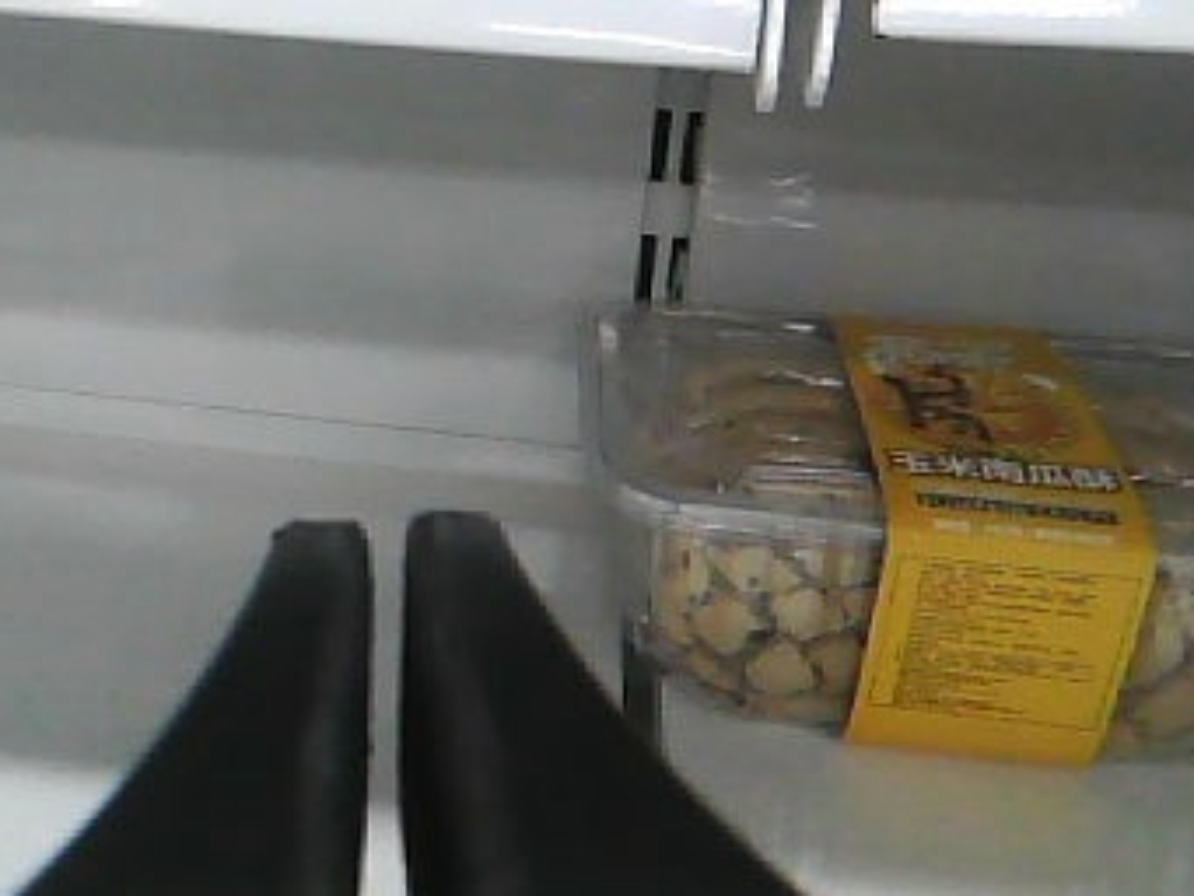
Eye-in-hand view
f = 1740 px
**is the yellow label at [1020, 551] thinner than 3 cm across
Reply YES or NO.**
NO

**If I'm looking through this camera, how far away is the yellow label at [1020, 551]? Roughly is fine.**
49 cm

